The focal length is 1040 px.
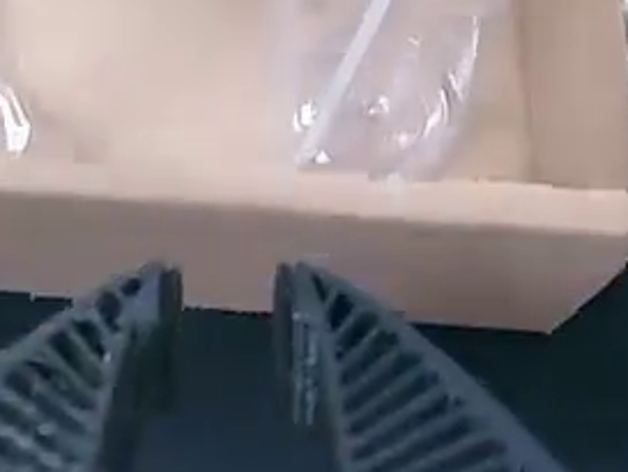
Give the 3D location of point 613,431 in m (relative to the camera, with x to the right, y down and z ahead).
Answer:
(0.055, 0.036, 0.202)

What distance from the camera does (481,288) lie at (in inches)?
7.46

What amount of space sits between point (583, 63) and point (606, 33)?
0.011m

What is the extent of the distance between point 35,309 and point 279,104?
0.206ft

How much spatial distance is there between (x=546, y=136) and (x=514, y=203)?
5.2cm

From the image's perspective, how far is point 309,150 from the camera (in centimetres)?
21.0

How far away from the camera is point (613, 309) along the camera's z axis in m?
0.209

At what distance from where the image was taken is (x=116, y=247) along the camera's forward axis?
177mm

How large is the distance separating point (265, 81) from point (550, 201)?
74mm

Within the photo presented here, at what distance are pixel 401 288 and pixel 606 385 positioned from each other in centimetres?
4.5

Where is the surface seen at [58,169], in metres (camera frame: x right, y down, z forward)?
(-0.039, -0.010, 0.158)

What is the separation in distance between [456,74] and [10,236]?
0.320ft

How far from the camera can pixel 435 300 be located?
196mm

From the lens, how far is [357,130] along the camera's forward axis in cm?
21.3

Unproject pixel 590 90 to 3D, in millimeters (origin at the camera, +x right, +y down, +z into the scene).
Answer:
(50, -26, 189)

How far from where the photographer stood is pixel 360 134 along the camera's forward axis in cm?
21.2

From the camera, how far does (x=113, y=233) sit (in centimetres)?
17.1

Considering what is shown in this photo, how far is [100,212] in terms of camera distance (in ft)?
0.538
